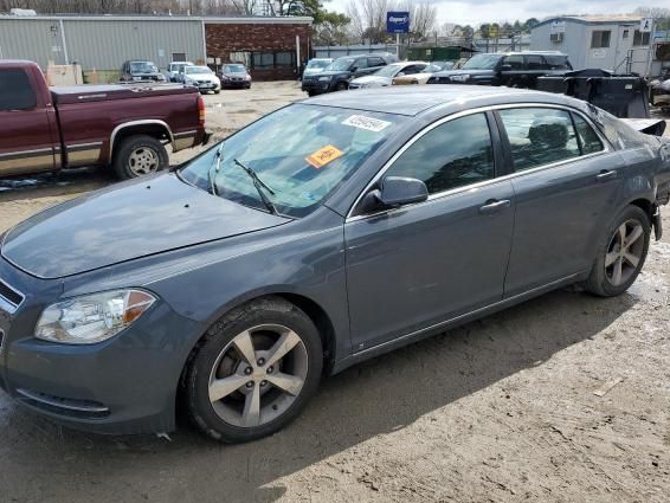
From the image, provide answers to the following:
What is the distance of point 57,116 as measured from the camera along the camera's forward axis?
8.00 m

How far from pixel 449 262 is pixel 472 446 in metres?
1.00

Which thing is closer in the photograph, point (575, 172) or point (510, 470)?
point (510, 470)

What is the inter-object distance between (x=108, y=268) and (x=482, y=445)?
6.40 ft

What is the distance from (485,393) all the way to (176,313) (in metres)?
1.82

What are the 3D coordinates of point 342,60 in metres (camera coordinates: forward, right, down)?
(26.04, 0.32, -8.10)

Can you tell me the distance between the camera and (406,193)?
3.09m

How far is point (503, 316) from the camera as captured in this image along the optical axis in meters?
4.39

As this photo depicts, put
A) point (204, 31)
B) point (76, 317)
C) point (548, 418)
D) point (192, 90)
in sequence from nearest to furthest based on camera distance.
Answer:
1. point (76, 317)
2. point (548, 418)
3. point (192, 90)
4. point (204, 31)

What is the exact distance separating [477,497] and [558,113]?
8.76 feet

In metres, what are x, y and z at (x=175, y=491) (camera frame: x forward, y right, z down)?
(2.68, -0.70, 1.05)

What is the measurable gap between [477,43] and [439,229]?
51461 millimetres

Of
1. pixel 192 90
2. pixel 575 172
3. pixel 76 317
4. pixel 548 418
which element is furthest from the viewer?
pixel 192 90

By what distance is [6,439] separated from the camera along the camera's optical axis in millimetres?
3022

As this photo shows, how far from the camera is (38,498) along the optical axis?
2.62 meters

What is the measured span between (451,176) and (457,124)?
32cm

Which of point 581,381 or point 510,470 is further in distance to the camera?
point 581,381

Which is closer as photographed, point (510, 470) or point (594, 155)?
point (510, 470)

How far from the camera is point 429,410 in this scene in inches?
130

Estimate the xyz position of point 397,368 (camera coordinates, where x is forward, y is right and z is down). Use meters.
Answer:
(3.71, 0.37, 0.70)

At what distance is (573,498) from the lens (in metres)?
2.68

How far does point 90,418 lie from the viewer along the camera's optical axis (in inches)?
102

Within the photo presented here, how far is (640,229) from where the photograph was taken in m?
4.63
